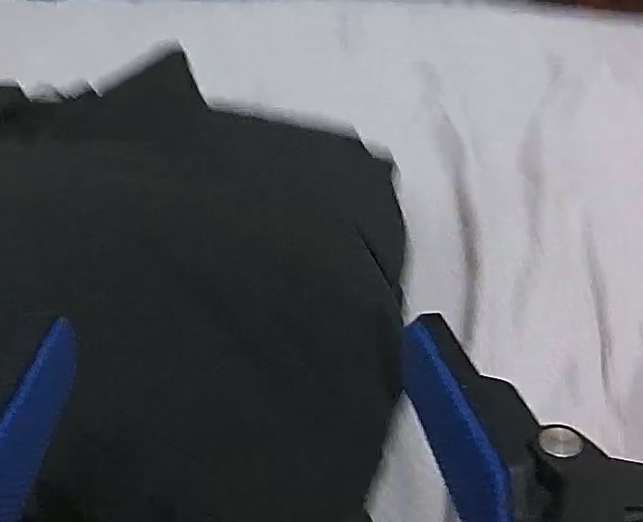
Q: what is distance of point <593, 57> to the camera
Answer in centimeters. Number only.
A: 56.0
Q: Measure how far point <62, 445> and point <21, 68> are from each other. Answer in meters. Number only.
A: 0.528
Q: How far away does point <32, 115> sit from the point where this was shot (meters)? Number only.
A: 0.382
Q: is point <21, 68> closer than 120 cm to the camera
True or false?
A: True.
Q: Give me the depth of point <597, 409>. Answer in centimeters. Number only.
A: 27.3
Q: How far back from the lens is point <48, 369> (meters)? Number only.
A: 0.096
